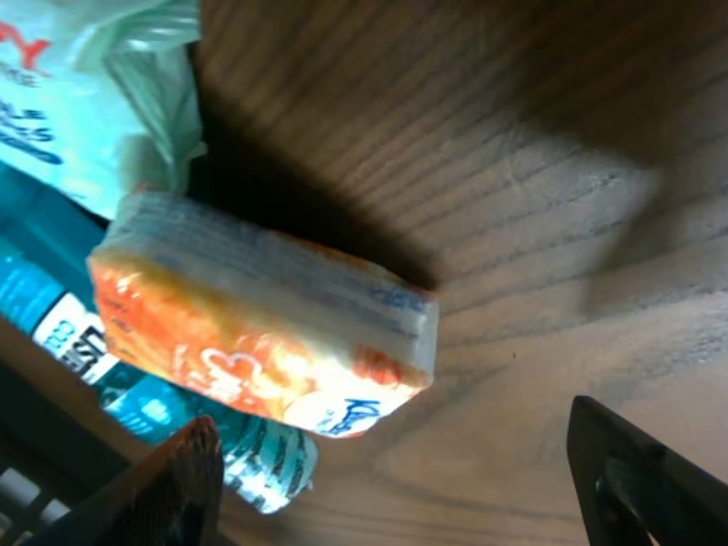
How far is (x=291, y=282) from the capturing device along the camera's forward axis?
4.09 inches

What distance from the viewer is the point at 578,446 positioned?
3.67 inches

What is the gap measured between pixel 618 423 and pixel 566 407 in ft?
0.162

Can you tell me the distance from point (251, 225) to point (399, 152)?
36 mm

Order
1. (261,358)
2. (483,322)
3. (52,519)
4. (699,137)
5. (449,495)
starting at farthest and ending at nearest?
(52,519)
(449,495)
(483,322)
(261,358)
(699,137)

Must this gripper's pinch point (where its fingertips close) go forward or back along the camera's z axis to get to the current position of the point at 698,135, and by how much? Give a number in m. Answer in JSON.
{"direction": "back", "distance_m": 0.021}

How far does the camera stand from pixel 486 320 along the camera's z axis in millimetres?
120

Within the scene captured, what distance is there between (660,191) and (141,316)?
9.9 centimetres

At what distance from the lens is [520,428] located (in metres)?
0.142

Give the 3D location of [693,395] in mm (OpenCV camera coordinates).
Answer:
(74, 27, 106)

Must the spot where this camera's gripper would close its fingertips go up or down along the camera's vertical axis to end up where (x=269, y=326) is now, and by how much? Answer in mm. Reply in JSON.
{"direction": "up", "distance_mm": 24}

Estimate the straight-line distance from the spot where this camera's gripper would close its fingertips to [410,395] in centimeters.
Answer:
1.4

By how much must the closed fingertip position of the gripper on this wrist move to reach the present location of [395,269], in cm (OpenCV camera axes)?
(0.5, -3.5, 2.8)

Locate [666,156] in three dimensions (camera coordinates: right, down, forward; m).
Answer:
(0.049, -0.019, 0.078)

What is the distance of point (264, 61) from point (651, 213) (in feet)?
0.263

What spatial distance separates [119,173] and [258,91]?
0.112 feet

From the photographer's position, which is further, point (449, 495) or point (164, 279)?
point (449, 495)

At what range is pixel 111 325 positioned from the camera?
0.357 feet

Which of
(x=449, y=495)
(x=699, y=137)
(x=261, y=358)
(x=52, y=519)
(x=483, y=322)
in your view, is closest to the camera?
(x=699, y=137)

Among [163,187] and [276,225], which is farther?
[276,225]

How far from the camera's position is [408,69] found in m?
0.089

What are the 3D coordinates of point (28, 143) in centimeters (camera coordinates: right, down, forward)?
(-6.6, -2.6, 9.9)

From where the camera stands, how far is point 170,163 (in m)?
0.104

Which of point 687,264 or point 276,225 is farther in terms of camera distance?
point 276,225

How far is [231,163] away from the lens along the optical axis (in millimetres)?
125

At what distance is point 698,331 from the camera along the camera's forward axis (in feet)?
0.314

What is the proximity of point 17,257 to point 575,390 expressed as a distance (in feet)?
0.506
